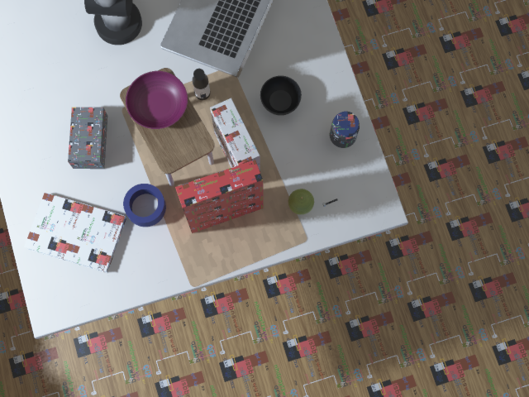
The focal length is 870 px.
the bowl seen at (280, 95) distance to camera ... 8.0 ft
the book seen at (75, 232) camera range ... 7.6 ft
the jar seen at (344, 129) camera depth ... 7.6 ft
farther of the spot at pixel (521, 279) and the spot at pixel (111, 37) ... the spot at pixel (521, 279)
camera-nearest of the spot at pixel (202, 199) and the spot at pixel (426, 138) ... the spot at pixel (202, 199)
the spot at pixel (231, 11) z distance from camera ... 8.2 ft
